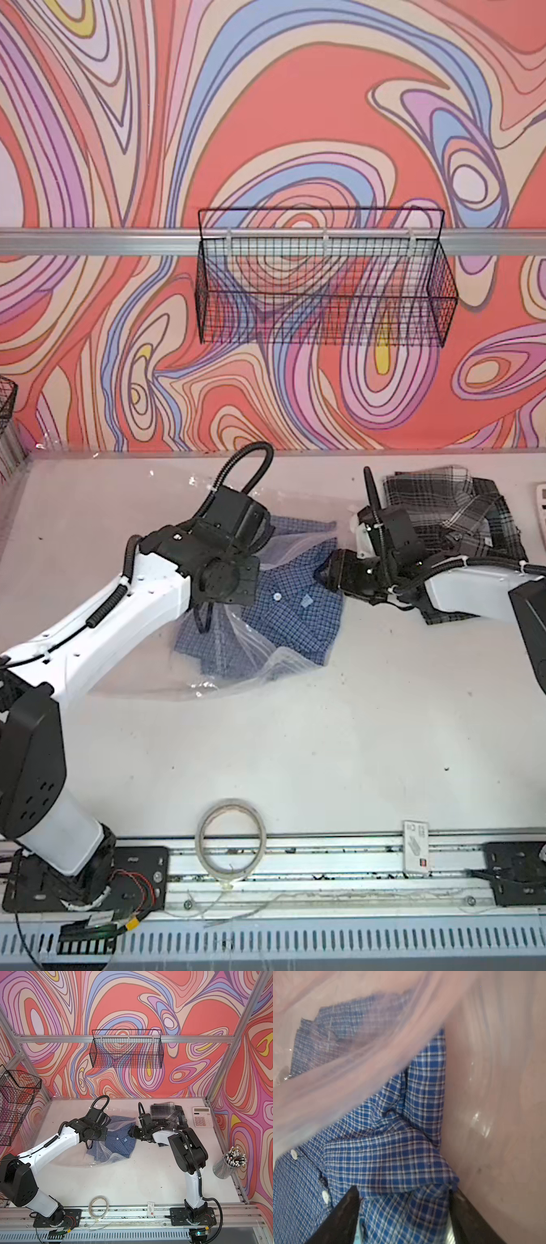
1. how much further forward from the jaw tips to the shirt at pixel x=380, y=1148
Roughly 0.025 m ahead of the tips.
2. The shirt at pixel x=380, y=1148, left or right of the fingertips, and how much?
Close to 0.019 m to the left.
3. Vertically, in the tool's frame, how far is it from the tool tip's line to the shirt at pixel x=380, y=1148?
Should be 0.012 m up.
